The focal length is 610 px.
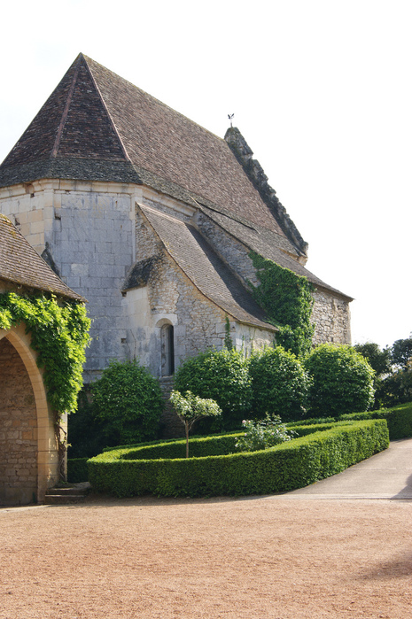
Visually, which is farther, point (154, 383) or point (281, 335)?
point (281, 335)

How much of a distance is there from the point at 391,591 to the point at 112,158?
19082 millimetres

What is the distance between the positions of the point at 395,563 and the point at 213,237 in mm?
19595

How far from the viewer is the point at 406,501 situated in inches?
361

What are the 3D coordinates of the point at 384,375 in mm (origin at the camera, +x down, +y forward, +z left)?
(3436, 31500, -9254)

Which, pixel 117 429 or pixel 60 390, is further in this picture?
pixel 117 429

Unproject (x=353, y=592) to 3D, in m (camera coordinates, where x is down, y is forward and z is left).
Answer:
(2.43, 5.22, -1.27)

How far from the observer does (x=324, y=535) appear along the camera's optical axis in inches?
277

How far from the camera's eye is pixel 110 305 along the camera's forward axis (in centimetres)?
2075

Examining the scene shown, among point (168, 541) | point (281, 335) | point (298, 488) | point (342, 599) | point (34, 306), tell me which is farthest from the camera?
point (281, 335)

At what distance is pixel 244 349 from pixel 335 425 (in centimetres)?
471

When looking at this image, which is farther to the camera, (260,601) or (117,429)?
(117,429)

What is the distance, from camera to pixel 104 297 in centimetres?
2075

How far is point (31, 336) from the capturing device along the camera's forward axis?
13602 millimetres

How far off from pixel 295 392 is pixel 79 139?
11.8 metres

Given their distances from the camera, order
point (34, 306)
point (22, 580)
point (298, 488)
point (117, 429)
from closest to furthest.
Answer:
point (22, 580) → point (298, 488) → point (34, 306) → point (117, 429)

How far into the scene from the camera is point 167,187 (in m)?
23.3

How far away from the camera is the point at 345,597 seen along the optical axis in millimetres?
5141

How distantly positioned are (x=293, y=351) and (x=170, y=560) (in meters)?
16.5

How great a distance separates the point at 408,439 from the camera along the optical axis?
787 inches

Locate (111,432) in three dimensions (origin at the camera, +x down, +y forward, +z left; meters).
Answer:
(3.57, 17.64, 2.75)

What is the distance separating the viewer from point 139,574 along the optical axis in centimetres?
608

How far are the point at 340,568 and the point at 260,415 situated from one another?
41.7ft
